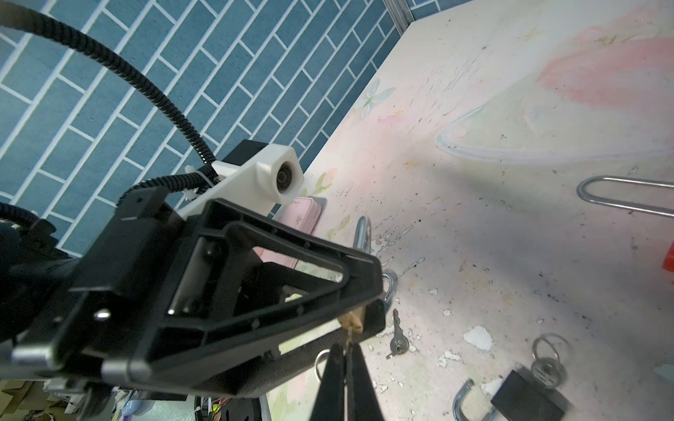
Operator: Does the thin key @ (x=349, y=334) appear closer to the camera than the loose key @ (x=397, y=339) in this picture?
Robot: yes
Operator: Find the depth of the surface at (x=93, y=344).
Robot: About 7.3cm from the camera.
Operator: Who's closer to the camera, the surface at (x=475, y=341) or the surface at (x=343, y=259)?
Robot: It looks like the surface at (x=343, y=259) is nearer.
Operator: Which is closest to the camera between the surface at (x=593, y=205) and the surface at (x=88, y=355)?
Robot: The surface at (x=88, y=355), it seems.
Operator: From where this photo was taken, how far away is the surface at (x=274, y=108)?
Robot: 56.3cm from the camera.
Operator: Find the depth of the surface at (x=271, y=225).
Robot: 10.3cm, roughly.
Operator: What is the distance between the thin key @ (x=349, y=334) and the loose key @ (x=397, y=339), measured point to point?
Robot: 15.6cm or so.
